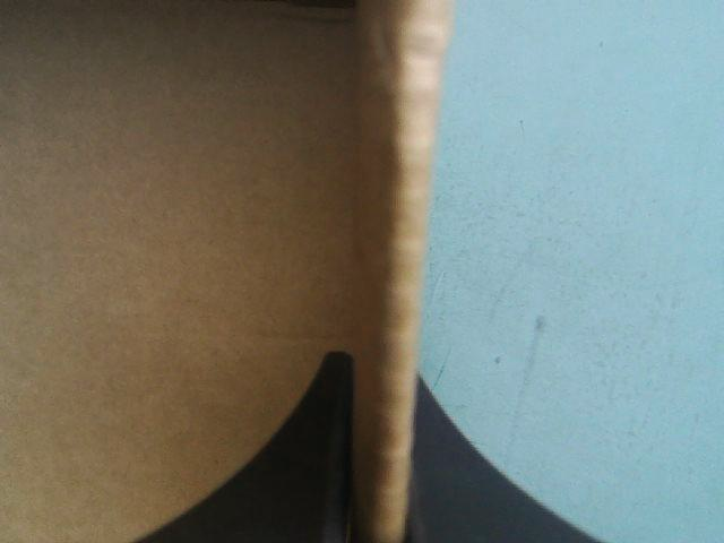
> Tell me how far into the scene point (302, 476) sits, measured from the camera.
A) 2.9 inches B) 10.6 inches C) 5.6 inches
A)
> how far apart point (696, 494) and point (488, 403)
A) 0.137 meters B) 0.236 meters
A)
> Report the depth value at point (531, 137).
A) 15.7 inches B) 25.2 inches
A)
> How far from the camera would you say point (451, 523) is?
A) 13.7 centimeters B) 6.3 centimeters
B)
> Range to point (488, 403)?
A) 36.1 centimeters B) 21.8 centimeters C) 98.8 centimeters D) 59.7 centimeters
A)
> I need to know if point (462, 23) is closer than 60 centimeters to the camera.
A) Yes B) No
A)
